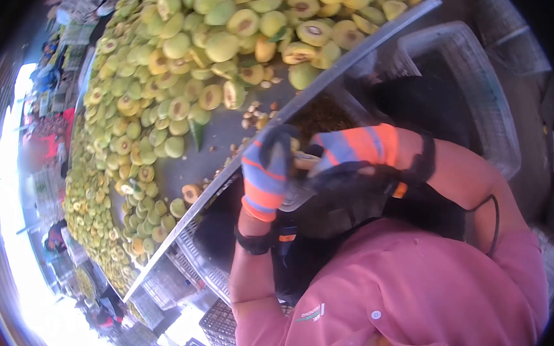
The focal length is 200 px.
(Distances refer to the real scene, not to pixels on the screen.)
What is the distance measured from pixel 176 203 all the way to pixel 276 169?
0.385 metres

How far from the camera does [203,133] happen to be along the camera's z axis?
45.6 centimetres

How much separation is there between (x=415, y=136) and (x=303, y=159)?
16.1 centimetres

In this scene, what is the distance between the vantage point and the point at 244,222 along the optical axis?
0.303 m

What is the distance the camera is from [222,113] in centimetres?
43.8

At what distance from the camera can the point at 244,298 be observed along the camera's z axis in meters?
0.317

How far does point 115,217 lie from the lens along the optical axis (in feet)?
2.610

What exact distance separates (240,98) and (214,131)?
0.117m

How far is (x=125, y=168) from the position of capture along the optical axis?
52.8 centimetres

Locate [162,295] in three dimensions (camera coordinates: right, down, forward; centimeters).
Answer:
(-90.2, 93.5, 113.1)

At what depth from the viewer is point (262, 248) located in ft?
1.011

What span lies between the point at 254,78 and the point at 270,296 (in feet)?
1.433

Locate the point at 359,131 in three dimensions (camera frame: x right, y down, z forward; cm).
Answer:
(10.7, -5.6, 23.8)

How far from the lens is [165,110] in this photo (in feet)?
1.421

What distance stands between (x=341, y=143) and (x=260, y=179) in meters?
0.114

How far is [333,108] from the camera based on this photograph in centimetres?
65.4

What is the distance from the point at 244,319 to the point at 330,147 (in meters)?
0.317

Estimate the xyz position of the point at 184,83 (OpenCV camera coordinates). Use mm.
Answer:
(-223, -225, 412)
